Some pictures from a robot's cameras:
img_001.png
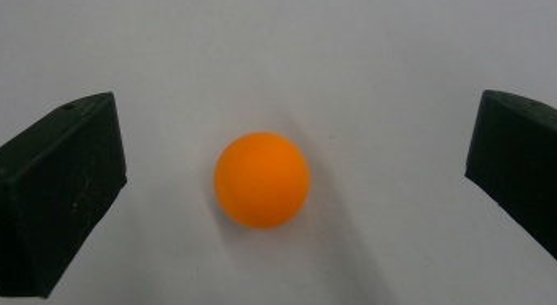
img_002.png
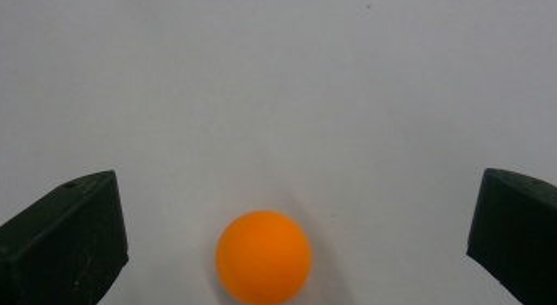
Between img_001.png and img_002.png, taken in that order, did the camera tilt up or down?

up

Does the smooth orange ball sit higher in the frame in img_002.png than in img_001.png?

no

